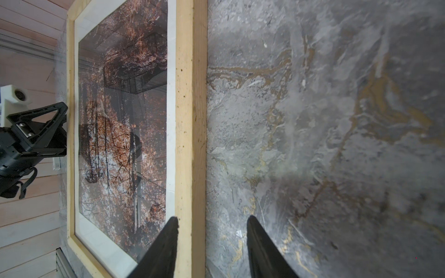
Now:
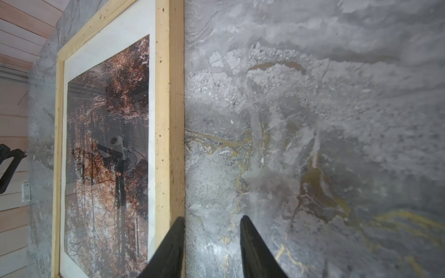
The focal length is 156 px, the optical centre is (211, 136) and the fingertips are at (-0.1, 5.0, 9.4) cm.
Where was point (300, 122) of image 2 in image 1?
[360, 23]
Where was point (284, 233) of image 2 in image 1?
[328, 164]
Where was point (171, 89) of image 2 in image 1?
[195, 16]
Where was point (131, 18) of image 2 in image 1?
out of view
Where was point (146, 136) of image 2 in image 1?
[164, 79]
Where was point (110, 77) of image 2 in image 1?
[124, 25]
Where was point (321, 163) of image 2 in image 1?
[389, 70]
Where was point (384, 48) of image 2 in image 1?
out of view
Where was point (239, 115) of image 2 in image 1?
[276, 34]
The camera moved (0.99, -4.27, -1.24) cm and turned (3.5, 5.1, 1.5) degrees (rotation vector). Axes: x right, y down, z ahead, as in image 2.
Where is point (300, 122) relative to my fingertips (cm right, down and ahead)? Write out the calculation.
Same point in image 1: (360, 23)
Lens distortion: small
With the camera's turn undone = (360, 23) rotated by (-3.5, -5.1, -1.5) degrees = (328, 41)
Disparity in y = 41 - 122 = -81 px
Pixels from centre = 41 - 136 = -95 px
Depth = (focal length * move down - pixels from centre * move ahead) / disparity = (156 * (-4.27) - (-95) * (-1.24)) / (-81) = (-666.12 - 117.8) / (-81) = -783.92 / (-81) = 9.7 cm
Right of the camera = (x - centre x) * depth / focal length = (300 - 211) * 9.7 / 156 = 5.5 cm
Down from the camera = (y - centre y) * depth / focal length = (122 - 136) * 9.7 / 156 = -0.9 cm
Offset = (right, down, depth) - fingertips = (5.5, -0.9, 9.7) - (-0.1, 5.0, 9.4) = (5.6, -5.9, 0.3) cm
Between the fingers? no
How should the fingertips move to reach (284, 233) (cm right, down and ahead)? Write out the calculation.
Same point in image 1: (328, 164)
Lens distortion: small
With the camera's turn undone = (328, 164) rotated by (-3.5, -5.1, -1.5) degrees = (310, 169)
Disparity in y = 169 - 233 = -64 px
Pixels from centre = 169 - 136 = 33 px
Depth = (focal length * move down - pixels from centre * move ahead) / disparity = (156 * (-4.27) - 33 * (-1.24)) / (-64) = (-666.12 - (-40.92)) / (-64) = -625.2 / (-64) = 9.8 cm
Right of the camera ≈ 4.6 cm
Down from the camera ≈ 5.7 cm
Offset = (right, down, depth) - fingertips = (4.6, 5.7, 9.8) - (-0.1, 5.0, 9.4) = (4.7, 0.7, 0.4) cm
Between the fingers? maybe
